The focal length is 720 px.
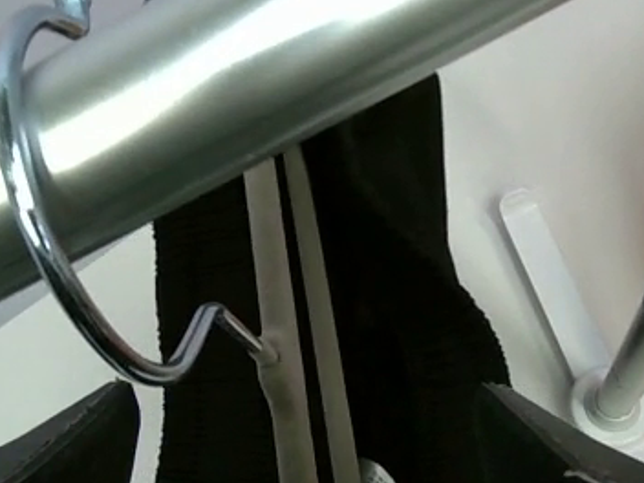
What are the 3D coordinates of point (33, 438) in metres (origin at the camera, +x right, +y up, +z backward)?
(-0.044, -0.030, -0.106)

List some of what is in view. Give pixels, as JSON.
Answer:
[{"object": "shorts", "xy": [445, 412]}]

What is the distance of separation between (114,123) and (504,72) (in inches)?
24.12

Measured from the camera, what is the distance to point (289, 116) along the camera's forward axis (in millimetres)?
73

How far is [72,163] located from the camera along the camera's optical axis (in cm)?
7.0

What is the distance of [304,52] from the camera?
0.227 ft

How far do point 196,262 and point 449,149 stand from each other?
0.439m

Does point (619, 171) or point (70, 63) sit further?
point (619, 171)

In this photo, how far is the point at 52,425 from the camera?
11.2 centimetres

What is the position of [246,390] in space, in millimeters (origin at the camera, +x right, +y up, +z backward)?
(-21, -41, -195)

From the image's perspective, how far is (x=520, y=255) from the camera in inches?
21.48

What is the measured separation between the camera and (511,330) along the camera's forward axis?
1.773ft

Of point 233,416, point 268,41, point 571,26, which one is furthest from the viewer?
point 571,26

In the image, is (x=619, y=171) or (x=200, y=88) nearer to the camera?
(x=200, y=88)

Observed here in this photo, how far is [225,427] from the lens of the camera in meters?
0.190

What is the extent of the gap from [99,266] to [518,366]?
37.8 cm

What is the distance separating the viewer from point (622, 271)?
541 millimetres
